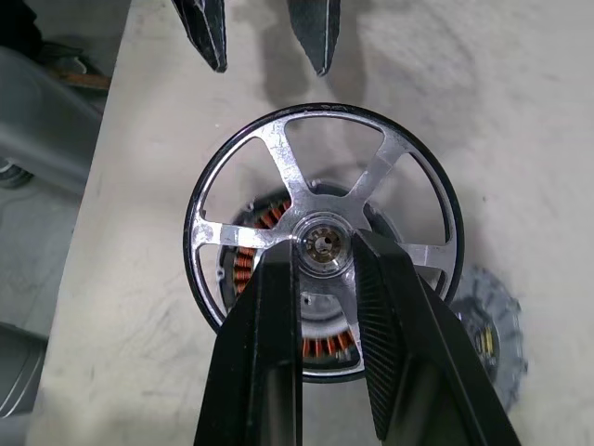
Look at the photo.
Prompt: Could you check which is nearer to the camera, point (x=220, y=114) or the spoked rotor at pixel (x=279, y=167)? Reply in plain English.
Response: The spoked rotor at pixel (x=279, y=167) is nearer the lens.

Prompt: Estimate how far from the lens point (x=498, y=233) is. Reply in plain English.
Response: Close to 8.5 in.

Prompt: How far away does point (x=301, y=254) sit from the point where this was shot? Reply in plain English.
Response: Looks like 4.0 in.

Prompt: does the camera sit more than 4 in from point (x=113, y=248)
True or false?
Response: true

